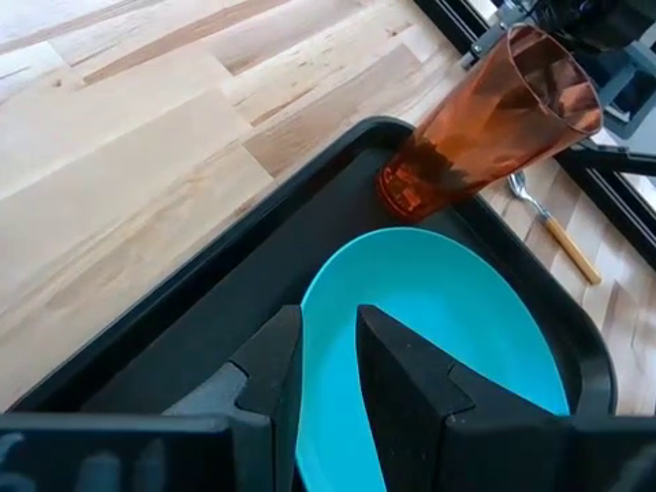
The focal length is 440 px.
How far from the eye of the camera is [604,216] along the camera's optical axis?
617 mm

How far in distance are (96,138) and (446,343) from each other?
310 mm

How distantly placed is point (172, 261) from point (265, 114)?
0.162 metres

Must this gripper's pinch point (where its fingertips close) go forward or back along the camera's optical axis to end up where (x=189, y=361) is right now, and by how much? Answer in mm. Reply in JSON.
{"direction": "forward", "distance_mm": 154}

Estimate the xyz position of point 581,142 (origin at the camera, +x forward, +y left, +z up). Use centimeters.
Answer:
(58.9, -32.2, 13.2)

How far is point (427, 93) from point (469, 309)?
262 millimetres

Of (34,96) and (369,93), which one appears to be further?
(369,93)

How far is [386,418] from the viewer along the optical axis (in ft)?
0.274

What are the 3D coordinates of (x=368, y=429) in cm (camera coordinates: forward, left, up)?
(30.5, -2.7, -12.6)

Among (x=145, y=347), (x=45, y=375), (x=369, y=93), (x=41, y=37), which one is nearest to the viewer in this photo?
(x=45, y=375)

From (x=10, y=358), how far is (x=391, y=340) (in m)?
0.227

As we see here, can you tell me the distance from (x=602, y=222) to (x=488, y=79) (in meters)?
0.404

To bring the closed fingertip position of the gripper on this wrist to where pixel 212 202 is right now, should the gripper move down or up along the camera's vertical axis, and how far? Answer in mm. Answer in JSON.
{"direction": "up", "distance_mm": 51}

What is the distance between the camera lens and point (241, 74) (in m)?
0.380

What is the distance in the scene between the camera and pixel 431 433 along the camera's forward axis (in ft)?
0.212

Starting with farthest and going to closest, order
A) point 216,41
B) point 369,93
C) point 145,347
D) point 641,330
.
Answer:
point 641,330
point 369,93
point 216,41
point 145,347

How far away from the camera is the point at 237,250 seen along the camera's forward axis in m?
0.300

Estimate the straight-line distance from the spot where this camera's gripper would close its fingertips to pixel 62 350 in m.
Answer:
0.196

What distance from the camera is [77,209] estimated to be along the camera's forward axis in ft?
0.871

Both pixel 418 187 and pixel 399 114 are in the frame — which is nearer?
pixel 418 187

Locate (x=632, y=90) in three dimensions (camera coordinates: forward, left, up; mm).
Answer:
(1646, -1072, 549)

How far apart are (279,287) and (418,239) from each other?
122 mm

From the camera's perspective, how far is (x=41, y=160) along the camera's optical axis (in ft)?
0.870

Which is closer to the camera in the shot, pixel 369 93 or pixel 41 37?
pixel 41 37

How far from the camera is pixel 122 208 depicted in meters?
0.281

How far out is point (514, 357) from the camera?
390 millimetres

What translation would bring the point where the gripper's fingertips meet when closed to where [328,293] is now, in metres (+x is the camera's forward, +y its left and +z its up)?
(0.202, 0.002, -0.013)
